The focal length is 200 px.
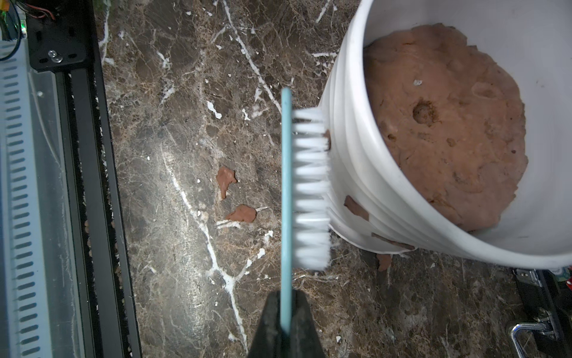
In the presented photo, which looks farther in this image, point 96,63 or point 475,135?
point 96,63

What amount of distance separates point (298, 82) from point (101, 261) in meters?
0.34

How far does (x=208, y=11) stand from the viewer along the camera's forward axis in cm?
31.4

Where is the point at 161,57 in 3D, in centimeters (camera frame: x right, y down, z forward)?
(-18.0, -17.4, 29.6)

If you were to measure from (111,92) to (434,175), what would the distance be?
387mm

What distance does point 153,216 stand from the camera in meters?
0.26

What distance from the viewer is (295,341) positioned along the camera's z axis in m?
0.06

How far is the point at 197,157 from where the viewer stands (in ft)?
0.90

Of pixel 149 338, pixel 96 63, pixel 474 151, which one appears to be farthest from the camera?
pixel 96 63

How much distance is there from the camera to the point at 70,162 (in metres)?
0.26

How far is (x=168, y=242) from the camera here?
10.03 inches

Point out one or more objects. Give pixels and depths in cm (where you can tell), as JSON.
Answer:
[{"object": "brush", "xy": [287, 186], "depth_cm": 8.0}, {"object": "dried mud", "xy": [356, 208]}]

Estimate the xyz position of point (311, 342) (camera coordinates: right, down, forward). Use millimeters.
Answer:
(9, 47, 63)

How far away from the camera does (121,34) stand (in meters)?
0.30

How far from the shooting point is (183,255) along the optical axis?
253 mm

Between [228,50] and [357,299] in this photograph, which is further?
[228,50]

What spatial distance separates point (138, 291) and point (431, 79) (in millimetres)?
349

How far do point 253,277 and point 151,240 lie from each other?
13.7 centimetres
